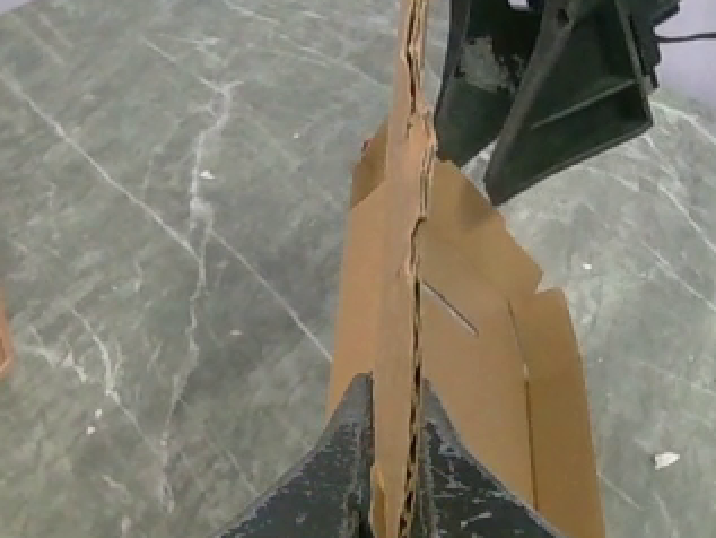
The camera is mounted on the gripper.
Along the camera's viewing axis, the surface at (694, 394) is 48.0 centimetres out.
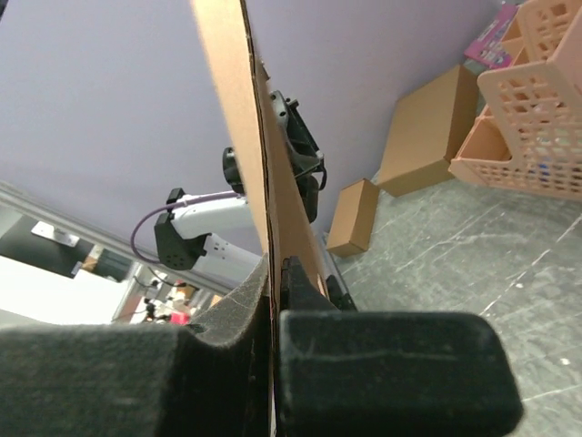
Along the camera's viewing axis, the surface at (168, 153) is 85.2 centimetres out.
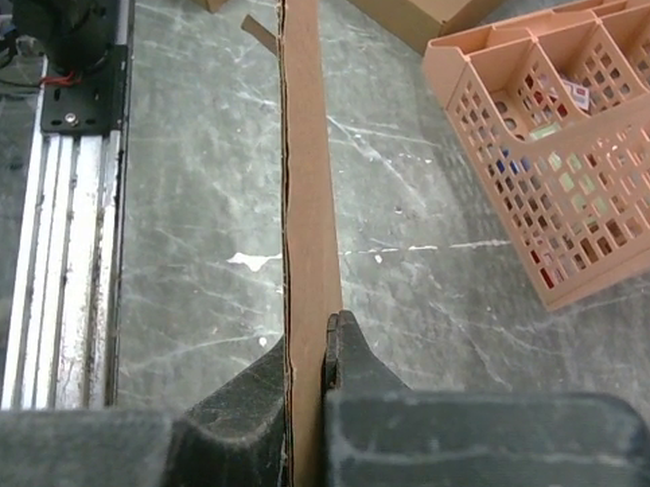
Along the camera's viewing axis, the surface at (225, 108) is 59.6 centimetres out.
